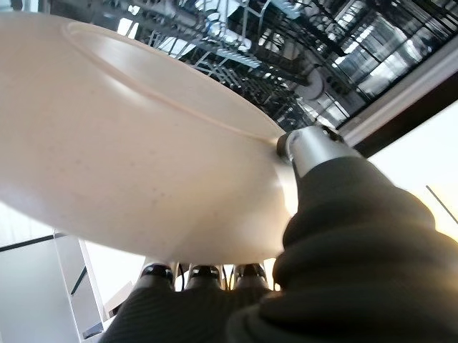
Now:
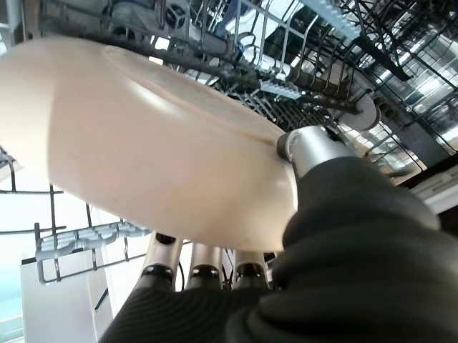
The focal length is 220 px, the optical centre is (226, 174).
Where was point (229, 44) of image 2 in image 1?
[199, 18]
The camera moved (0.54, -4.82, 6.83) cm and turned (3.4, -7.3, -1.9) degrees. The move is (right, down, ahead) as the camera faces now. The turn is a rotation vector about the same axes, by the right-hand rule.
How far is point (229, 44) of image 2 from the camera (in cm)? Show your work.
Match in image 1: (199, 18)
Lens distortion: small
Without the rotation = (199, 18) rotated by (-3.4, 7.3, 1.9) degrees = (232, 37)
Parallax in y = 37 - 44 = -7 px, too small to triangulate
Depth by eye ≈ 24.5 cm
